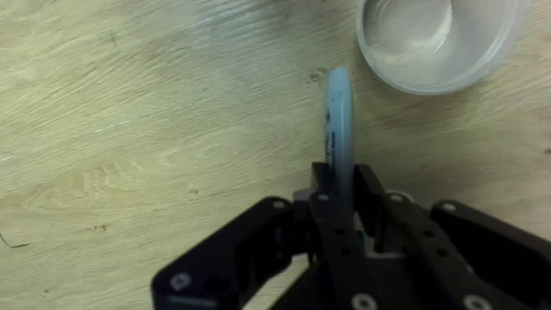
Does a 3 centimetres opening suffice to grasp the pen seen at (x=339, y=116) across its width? yes
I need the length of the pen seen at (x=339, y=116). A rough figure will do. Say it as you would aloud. seven centimetres
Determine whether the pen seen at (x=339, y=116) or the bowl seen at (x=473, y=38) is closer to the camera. the pen
